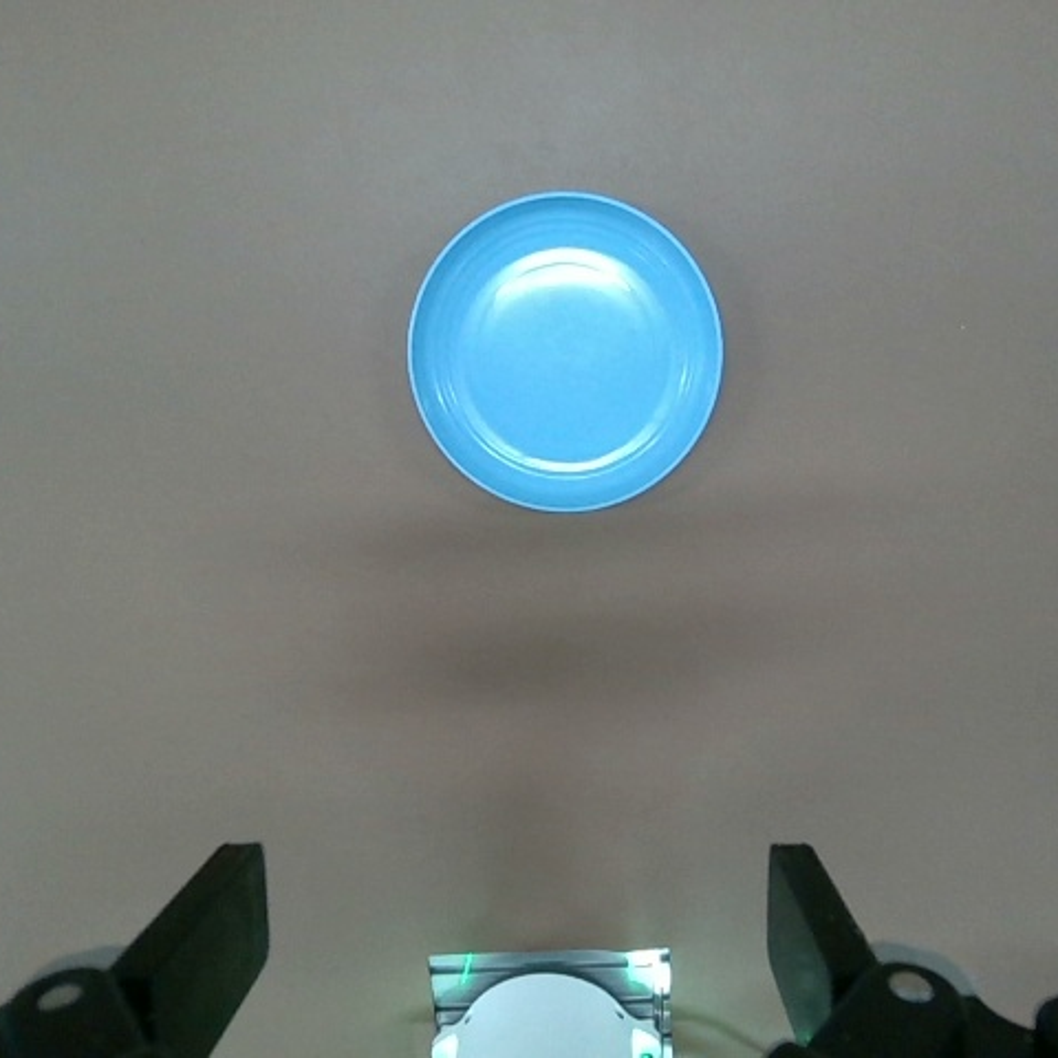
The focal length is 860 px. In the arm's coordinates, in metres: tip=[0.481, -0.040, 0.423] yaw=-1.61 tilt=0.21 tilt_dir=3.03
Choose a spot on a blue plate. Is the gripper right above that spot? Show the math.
Blue plate: at (563, 351)
Where the gripper would land: (566, 444)
Error right in the picture ≈ 0.000 m
Error up in the picture ≈ 0.060 m
Picture right, in the arm's axes = (cos(yaw), sin(yaw)) = (cos(-1.61), sin(-1.61)) = (-0.039, -0.999)
Picture up, in the arm's axes = (-sin(yaw), cos(yaw)) = (0.999, -0.039)
Move = error right × picture right + error up × picture up = 0.000 × (-0.039, -0.999) + 0.060 × (0.999, -0.039) = (0.060, -0.002) m
Target = tip + move = (0.481, -0.040) + (0.060, -0.002) = (0.541, -0.042) m
Length of the move = √(0.060² + (-0.002)²) = 0.060 m
Lined up (within 0.02 m)? 0.060 ≥ 0.02, so no
